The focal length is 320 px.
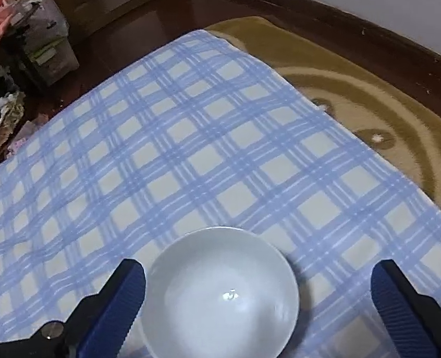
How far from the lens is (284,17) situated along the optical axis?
1334mm

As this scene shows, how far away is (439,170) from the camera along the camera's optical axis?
27.0cm

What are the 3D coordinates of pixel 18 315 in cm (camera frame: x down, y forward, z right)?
(15.3, 28.9, -23.5)

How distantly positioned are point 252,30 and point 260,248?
405 millimetres

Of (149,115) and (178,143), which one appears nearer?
(178,143)

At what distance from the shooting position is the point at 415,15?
83.3 cm

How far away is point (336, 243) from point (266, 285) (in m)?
0.069

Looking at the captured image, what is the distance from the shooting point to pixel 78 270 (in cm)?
29.9

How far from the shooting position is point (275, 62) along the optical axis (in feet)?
1.344

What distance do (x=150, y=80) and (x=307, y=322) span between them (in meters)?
0.377

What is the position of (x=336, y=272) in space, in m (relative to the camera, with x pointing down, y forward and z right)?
(0.075, 0.235, 0.090)

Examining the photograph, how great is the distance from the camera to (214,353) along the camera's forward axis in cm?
22.3

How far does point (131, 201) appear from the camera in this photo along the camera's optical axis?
0.329m

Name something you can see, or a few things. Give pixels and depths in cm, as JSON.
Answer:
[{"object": "plain white ceramic bowl", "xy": [218, 305], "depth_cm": 25.0}, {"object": "blue-and-white checked cloth", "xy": [166, 164], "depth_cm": 34.2}]

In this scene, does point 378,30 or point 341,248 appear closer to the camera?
point 341,248

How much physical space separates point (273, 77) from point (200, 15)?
1.423 meters

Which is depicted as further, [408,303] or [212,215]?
[212,215]

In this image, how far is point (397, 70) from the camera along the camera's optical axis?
965mm
